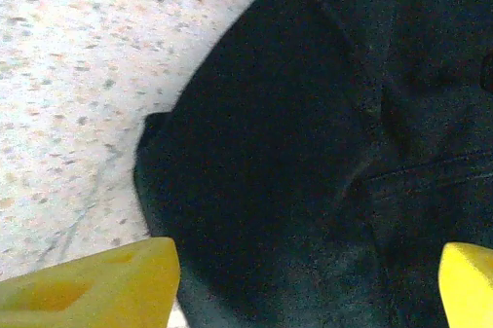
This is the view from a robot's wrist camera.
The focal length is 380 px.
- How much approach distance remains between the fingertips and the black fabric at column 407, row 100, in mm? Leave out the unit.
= 111
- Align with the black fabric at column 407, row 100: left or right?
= right
